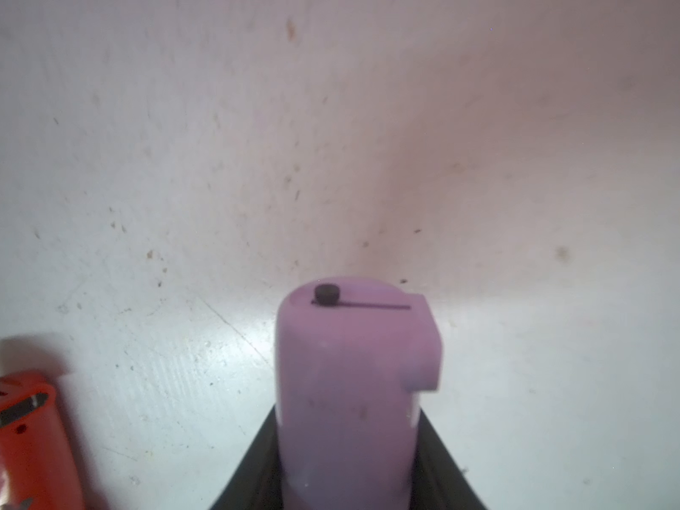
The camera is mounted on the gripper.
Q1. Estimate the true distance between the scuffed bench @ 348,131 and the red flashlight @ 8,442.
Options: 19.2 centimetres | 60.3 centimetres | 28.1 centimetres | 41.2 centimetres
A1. 19.2 centimetres

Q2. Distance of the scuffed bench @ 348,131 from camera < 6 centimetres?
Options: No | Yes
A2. No

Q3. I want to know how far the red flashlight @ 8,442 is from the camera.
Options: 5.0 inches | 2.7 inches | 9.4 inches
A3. 5.0 inches

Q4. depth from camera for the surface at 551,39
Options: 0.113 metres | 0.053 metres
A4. 0.113 metres

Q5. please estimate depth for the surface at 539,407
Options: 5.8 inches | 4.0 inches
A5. 5.8 inches

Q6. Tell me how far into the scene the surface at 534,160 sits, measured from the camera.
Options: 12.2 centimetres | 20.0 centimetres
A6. 12.2 centimetres

